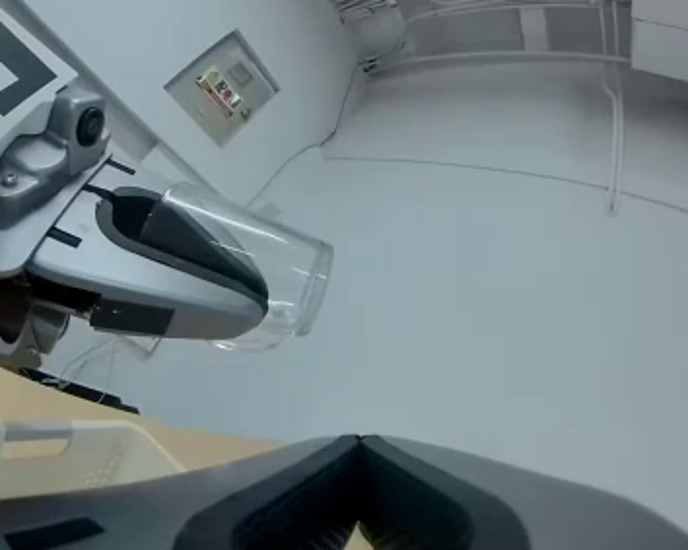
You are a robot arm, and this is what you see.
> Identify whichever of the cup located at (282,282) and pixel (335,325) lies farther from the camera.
pixel (335,325)
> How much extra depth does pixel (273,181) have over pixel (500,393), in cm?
104.1 cm
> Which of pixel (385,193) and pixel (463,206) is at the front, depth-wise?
pixel (463,206)
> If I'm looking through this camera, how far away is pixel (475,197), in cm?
111.2 cm
